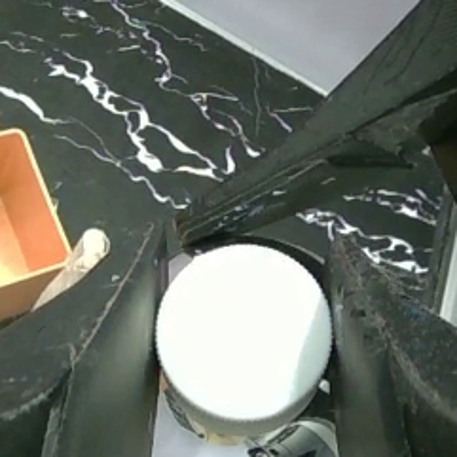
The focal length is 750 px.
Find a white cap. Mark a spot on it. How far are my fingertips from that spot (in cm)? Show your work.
Where the fingertips would meet: at (244, 247), depth ≈ 14.9 cm
White cap: at (243, 317), depth ≈ 12.3 cm
Forward = object depth - fingertip depth = 12.3 - 14.9 = -2.6 cm
Right of the fingertips ≈ 0.0 cm
Down from the fingertips ≈ 0.8 cm
Straight-line distance = √(forward² + right² + down²) = √((-2.6)² + 0.0² + 0.8²) = 2.7 cm
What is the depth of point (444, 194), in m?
0.66
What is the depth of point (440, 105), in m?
0.17
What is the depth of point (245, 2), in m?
0.63
